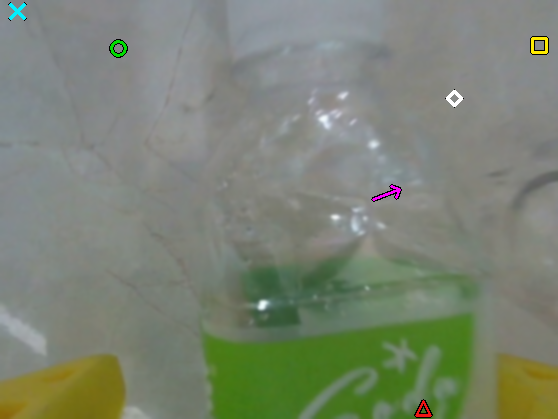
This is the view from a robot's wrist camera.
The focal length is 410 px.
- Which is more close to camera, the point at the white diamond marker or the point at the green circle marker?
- Pretty sure it's the point at the green circle marker.
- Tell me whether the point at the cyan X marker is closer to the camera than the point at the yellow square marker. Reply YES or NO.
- YES
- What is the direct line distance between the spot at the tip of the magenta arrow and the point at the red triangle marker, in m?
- ~0.075 m
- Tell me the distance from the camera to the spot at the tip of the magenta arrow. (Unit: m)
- The camera is 0.125 m from the spot at the tip of the magenta arrow.
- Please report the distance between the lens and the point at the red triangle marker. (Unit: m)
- Its depth is about 0.061 m.
